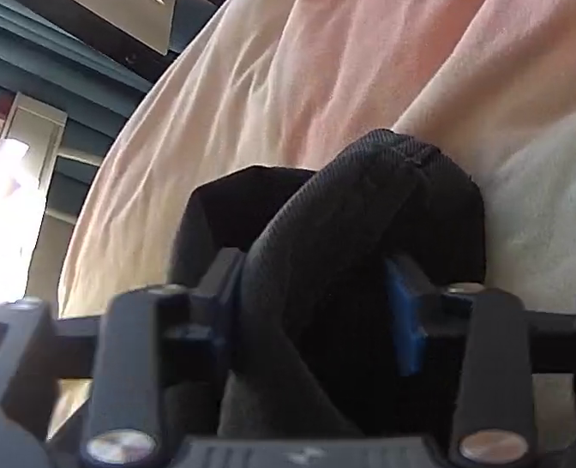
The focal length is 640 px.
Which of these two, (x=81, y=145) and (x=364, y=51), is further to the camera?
(x=81, y=145)

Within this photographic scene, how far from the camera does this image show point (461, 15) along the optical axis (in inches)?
8.26

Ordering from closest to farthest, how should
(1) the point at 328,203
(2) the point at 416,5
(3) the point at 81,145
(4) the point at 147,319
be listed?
1. (4) the point at 147,319
2. (1) the point at 328,203
3. (2) the point at 416,5
4. (3) the point at 81,145

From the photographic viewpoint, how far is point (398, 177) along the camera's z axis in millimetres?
139

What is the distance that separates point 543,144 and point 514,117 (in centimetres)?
1.5

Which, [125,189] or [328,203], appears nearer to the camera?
[328,203]

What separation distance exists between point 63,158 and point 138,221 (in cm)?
140.1

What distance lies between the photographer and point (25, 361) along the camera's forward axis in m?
0.078

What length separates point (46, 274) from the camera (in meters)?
1.844

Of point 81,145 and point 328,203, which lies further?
point 81,145

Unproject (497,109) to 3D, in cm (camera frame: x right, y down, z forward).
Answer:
(6.6, -3.8, 19.0)

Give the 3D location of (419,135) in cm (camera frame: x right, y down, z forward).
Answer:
(4.5, -3.3, 21.4)

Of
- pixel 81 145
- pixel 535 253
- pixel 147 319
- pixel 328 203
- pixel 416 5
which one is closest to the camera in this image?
pixel 147 319

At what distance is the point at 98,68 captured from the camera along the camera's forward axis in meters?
1.637

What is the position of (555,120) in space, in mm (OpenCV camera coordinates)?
(77, -31, 171)

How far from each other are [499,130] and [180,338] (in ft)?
0.432

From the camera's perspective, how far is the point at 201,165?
1.138 feet

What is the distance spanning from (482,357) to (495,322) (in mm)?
11

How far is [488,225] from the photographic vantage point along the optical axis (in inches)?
7.15

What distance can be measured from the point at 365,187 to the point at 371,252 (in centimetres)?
1.4

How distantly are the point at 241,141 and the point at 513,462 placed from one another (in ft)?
0.896

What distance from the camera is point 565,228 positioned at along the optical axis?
160 mm

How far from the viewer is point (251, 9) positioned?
13.35 inches
